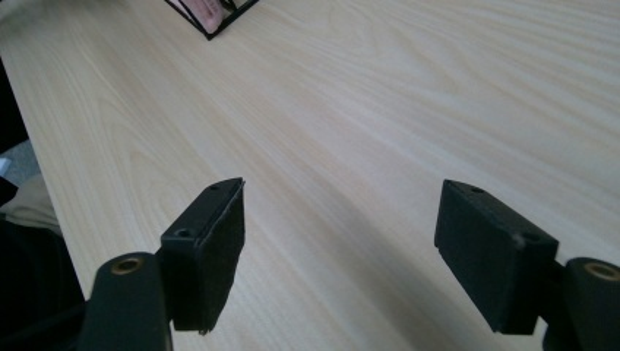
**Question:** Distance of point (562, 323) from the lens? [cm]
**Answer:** 6.1 centimetres.

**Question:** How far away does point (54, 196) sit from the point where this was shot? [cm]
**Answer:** 23.7 centimetres.

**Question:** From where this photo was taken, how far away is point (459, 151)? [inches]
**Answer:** 6.3 inches.

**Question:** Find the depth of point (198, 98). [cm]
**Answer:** 23.8 centimetres.

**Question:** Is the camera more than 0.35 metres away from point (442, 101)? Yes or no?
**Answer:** No.

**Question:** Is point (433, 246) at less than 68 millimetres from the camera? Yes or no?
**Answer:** No.

